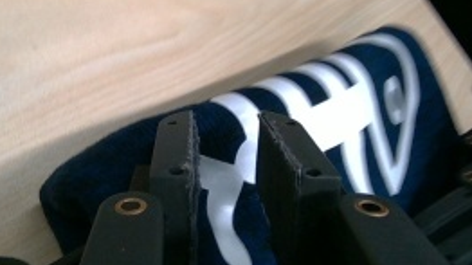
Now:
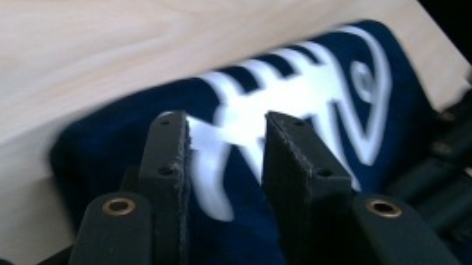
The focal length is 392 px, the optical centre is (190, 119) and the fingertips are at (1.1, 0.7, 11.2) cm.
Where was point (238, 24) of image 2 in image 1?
[256, 25]
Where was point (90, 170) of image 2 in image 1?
[90, 208]
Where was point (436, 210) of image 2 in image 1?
[465, 245]
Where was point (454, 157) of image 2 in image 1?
out of view
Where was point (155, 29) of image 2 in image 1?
[169, 28]
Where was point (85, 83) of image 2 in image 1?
[91, 93]
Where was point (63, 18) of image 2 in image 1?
[66, 13]
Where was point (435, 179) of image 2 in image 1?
[462, 210]
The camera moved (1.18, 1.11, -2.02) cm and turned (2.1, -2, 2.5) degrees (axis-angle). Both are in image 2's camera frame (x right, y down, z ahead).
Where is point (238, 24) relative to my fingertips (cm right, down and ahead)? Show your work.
Same point in image 1: (256, 25)
Lens distortion: small
Corrected for the turn = (256, 25) rotated by (-2.1, 2, -2.5) degrees = (266, 36)
Disparity in x = 266 − 238 = 28 px
Pixels from centre = 266 − 190 = 76 px
Depth = (focal length × move right − pixels from centre × move ahead) / disparity = (392 × 1.18 − 76 × (-2.02)) / 28 = (462.56 − (-153.52)) / 28 = 616.08 / 28 = 22.0 cm
Right of the camera = (x − centre x) × depth / focal length = (238 − 190) × 22.0 / 392 = 2.7 cm
Down from the camera = (y − centre y) × depth / focal length = (24 − 119) × 22.0 / 392 = -5.3 cm
Offset = (right, down, depth) − fingertips = (2.7, -5.3, 22.0) − (1.1, 0.7, 11.2) = (1.6, -6.0, 10.8) cm
Between the fingers? no
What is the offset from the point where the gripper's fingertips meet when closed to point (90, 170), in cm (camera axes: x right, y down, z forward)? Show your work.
Same point in image 1: (90, 208)
Lens distortion: small
Corrected for the turn = (90, 208) rotated by (-2.1, 2, -2.5) degrees = (108, 226)
Disparity in y = 226 − 170 = 56 px
Pixels from centre = 226 − 119 = 107 px
Depth = (focal length × move down − pixels from centre × move ahead) / disparity = (392 × 1.11 − 107 × (-2.02)) / 56 = (435.12 − (-216.14)) / 56 = 651.26 / 56 = 11.6 cm
Right of the camera = (x − centre x) × depth / focal length = (90 − 190) × 11.6 / 392 = -3.0 cm
Down from the camera = (y − centre y) × depth / focal length = (170 − 119) × 11.6 / 392 = 1.5 cm
Offset = (right, down, depth) − fingertips = (-3.0, 1.5, 11.6) − (1.1, 0.7, 11.2) = (-4.1, 0.8, 0.4) cm
Between the fingers? maybe
